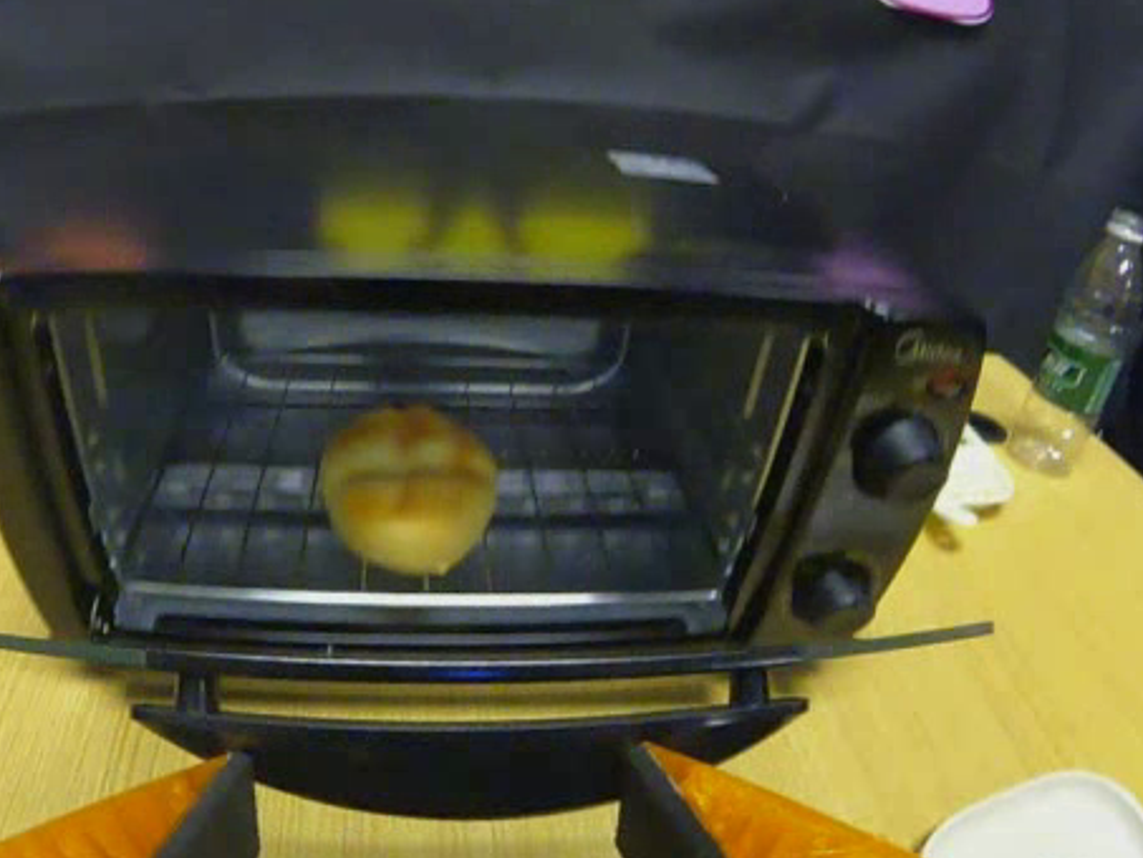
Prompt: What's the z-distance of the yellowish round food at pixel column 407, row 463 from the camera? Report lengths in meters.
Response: 0.288 meters

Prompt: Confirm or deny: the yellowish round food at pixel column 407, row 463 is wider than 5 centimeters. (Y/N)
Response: Y

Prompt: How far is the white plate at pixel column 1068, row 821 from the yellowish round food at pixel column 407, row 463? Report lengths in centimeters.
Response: 32.4 centimeters

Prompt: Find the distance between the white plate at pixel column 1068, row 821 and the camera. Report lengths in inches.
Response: 8.8 inches

